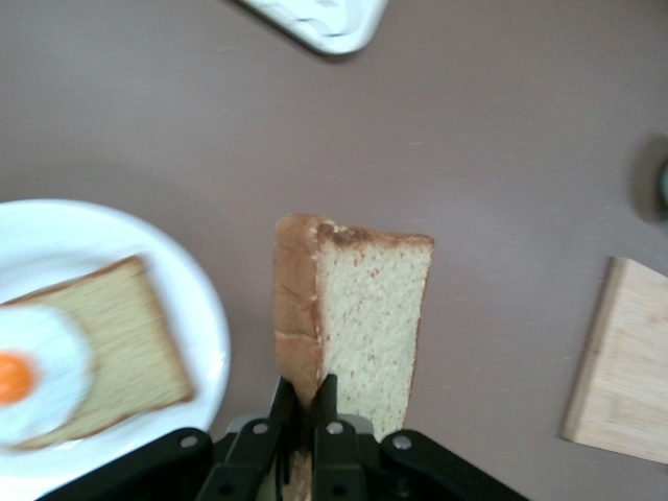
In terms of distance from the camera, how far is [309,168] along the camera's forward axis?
361mm

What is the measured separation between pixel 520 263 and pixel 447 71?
22.4 centimetres

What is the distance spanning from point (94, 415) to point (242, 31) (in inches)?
12.49

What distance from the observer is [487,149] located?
0.43m

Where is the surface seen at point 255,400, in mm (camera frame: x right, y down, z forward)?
(-72, 131, 356)

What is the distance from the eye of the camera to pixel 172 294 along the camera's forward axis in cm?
30.1

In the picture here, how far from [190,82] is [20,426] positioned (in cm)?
27.4

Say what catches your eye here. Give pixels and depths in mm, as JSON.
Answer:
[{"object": "slice", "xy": [360, 312], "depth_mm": 162}, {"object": "plate", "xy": [199, 312], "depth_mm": 306}]

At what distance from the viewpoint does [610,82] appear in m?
0.49

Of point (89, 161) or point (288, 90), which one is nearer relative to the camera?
point (89, 161)

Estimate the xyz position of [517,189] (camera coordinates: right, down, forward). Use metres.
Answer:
(0.201, -0.070, 0.448)

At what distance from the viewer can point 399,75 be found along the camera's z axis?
38.7 centimetres

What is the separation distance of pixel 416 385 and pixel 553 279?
21.3 cm

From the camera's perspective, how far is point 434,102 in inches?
15.90

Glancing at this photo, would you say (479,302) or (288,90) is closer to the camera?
(288,90)

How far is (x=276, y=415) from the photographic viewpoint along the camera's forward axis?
127 mm

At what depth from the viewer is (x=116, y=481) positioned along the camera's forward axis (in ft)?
0.31

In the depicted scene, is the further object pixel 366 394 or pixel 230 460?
pixel 366 394
